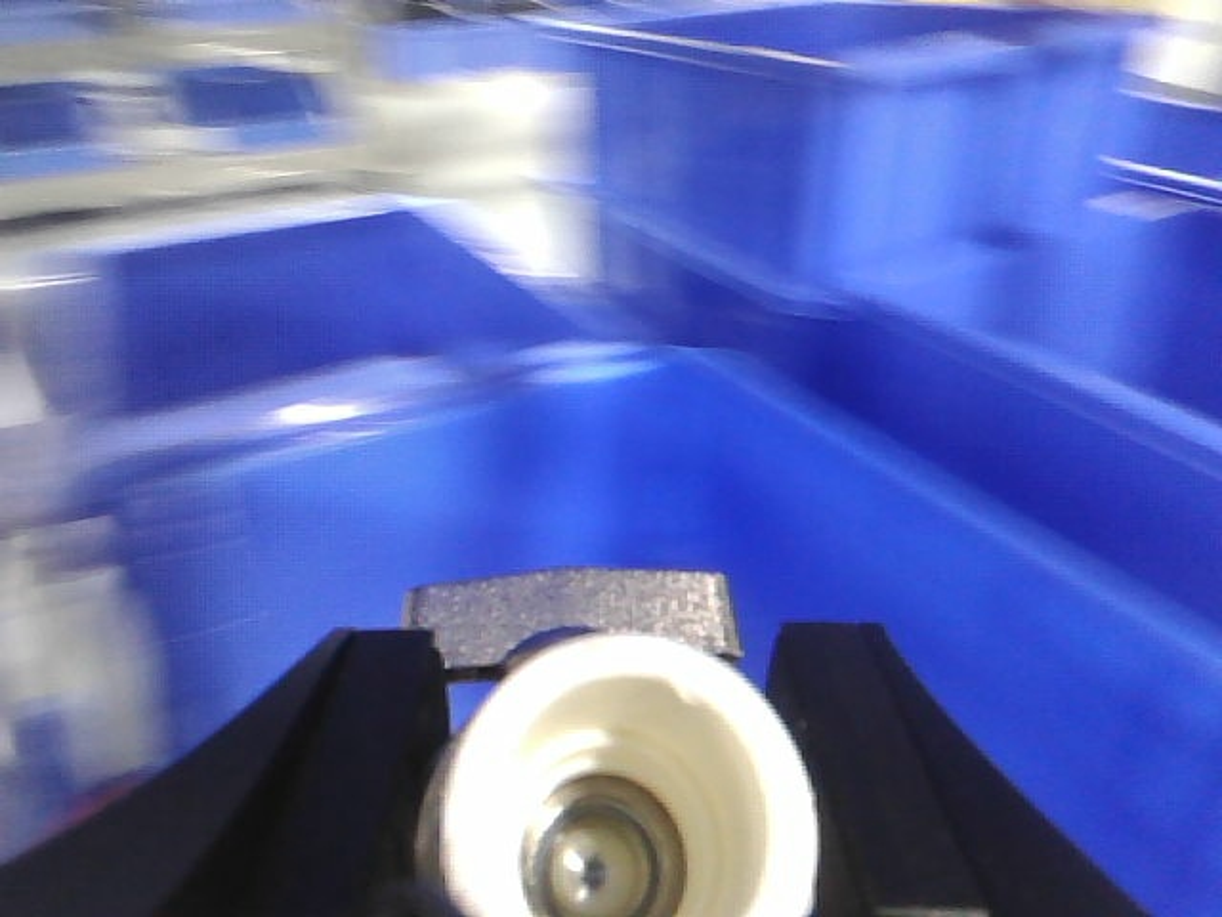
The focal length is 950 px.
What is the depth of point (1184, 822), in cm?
31.8
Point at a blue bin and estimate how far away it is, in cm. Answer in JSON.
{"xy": [821, 142], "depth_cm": 62.0}
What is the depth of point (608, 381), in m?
0.557
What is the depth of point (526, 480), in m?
0.556
